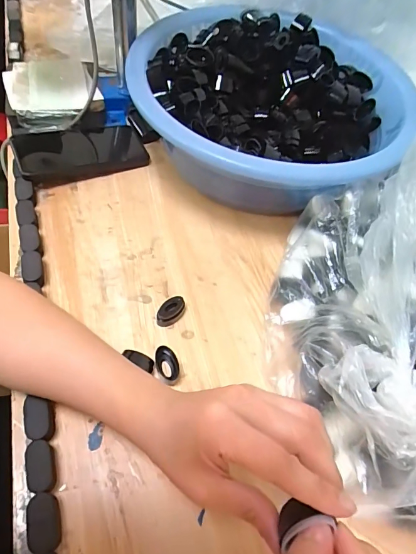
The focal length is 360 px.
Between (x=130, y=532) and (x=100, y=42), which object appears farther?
(x=100, y=42)

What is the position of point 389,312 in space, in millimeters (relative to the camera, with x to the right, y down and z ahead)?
(133, 26, 267)

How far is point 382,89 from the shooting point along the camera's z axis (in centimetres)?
51.5

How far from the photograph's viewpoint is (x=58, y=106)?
18.94 inches

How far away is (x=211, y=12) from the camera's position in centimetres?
54.9

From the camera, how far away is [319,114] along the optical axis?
0.519 meters

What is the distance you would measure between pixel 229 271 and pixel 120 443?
20.9 centimetres

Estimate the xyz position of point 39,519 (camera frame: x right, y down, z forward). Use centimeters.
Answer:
(-11.7, 16.9, 23.7)

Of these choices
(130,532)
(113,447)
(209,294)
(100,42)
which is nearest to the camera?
(130,532)

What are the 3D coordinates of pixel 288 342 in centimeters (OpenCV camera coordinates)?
(7.3, 6.0, 32.8)

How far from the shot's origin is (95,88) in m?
0.504

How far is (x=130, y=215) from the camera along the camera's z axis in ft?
1.451

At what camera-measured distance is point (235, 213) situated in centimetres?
46.2

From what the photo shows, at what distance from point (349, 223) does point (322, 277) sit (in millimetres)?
69

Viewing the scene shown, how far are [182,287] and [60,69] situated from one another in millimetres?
384

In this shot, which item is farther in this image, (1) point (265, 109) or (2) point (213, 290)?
(1) point (265, 109)

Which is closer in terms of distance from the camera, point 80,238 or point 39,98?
point 80,238

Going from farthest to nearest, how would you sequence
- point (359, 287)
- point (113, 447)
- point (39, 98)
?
1. point (39, 98)
2. point (359, 287)
3. point (113, 447)

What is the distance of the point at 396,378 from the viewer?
23.3 centimetres

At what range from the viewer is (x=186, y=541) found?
26.0 centimetres

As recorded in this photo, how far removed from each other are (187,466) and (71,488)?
0.131 metres

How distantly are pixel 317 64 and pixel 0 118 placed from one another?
68.7cm

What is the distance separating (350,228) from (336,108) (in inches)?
7.85
